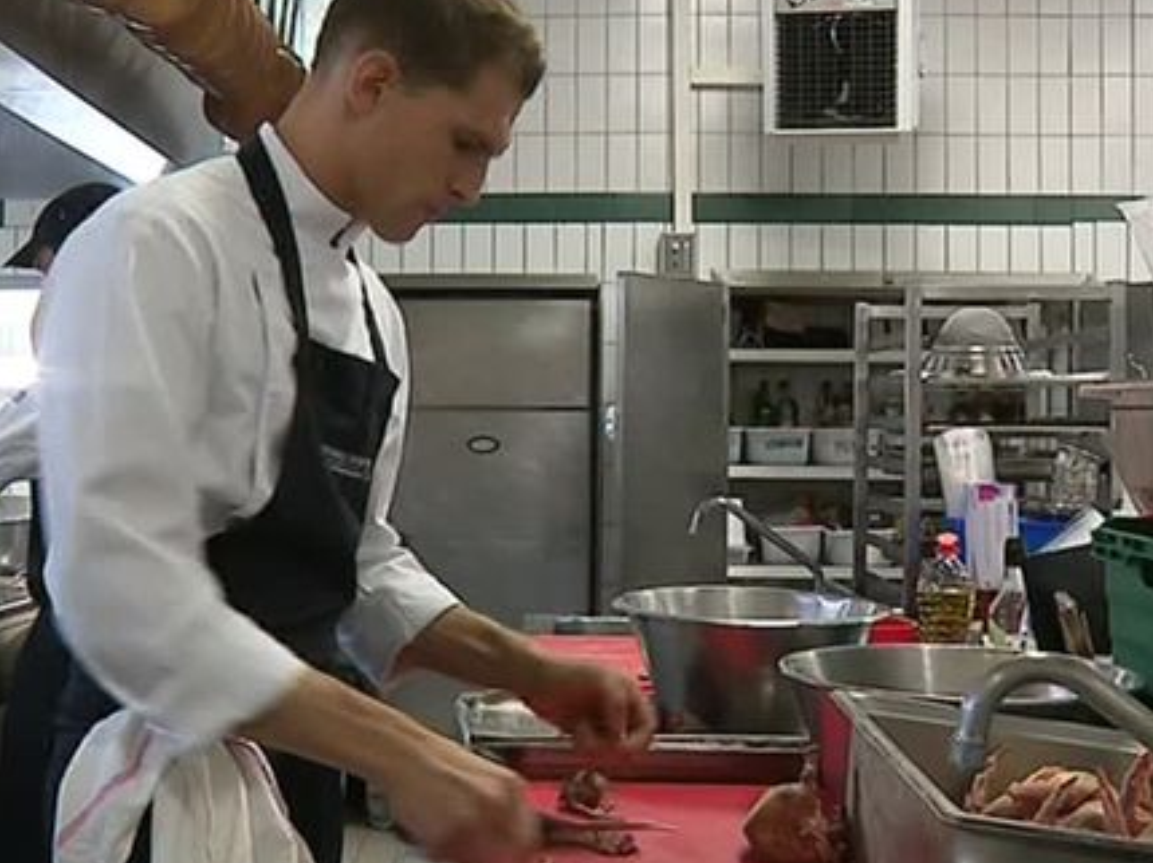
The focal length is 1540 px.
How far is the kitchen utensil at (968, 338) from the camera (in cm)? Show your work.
Edge pixels: (922, 365), (1026, 365)
Physical size ≈ 25.5 cm
Size in the image = 1026 - 922 = 104 px
Distance from the camera = focal length * physical size / size in the image = 1540 * 25.5 / 104 = 377.6 cm
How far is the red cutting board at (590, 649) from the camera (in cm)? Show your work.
Edge pixels: (533, 636), (646, 673)
Physical size ≈ 23.2 cm
Size in the image = sqrt((646 - 533)^2 + (673 - 636)^2) = 119 px
Distance from the camera = focal length * physical size / size in the image = 1540 * 23.2 / 119 = 300.2 cm
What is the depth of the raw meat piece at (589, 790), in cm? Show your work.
Edge pixels: (557, 795), (611, 795)
Physical size ≈ 6.3 cm
Size in the image = 611 - 557 = 54 px
Distance from the camera = focal length * physical size / size in the image = 1540 * 6.3 / 54 = 179.7 cm
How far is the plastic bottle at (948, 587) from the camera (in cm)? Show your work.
Edge pixels: (947, 530), (946, 643)
Physical size ≈ 19.7 cm
Size in the image = sqrt((947 - 946)^2 + (643 - 530)^2) = 113 px
Distance from the camera = focal length * physical size / size in the image = 1540 * 19.7 / 113 = 268.5 cm
